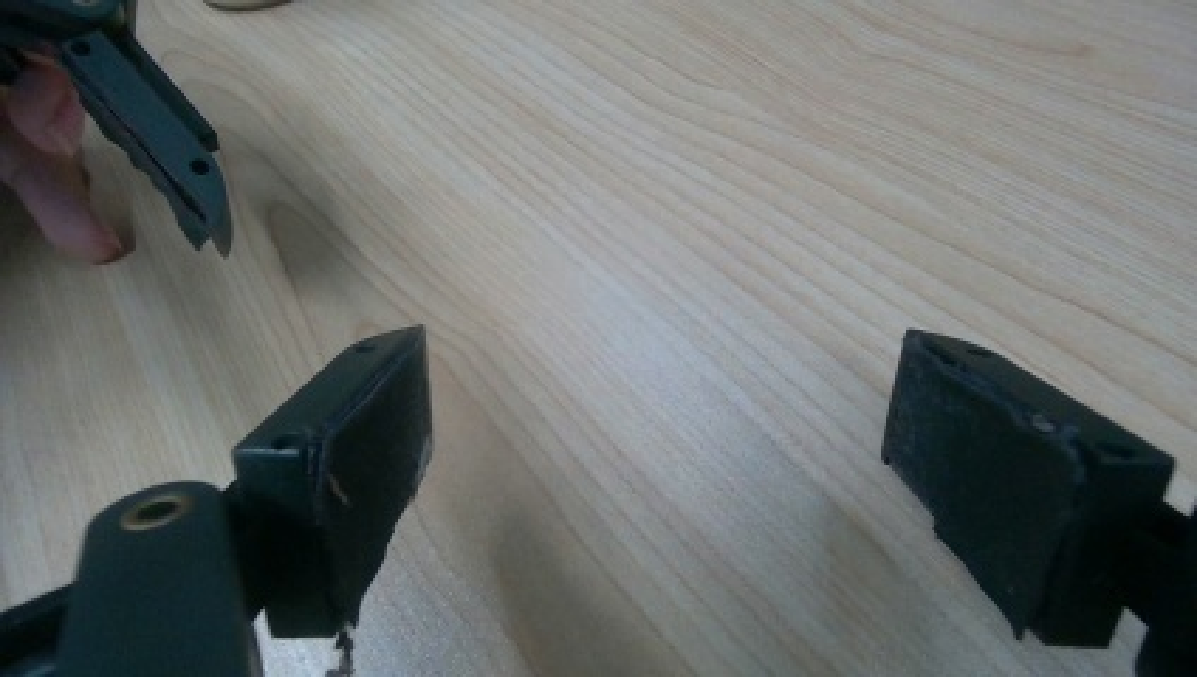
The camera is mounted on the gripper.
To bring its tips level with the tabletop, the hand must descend 0.017 meters.
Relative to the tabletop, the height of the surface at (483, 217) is 0.000 meters.
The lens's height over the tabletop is 0.113 meters.
